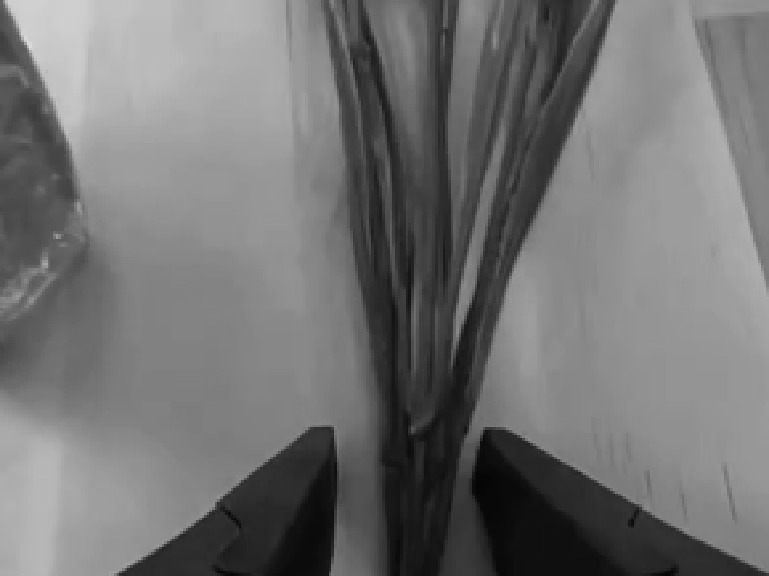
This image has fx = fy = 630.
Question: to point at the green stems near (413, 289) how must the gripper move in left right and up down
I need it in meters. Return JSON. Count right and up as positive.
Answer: {"right_m": -0.001, "up_m": 0.027}

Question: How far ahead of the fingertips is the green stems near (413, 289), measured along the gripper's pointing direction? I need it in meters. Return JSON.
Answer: {"value_m": 0.014}

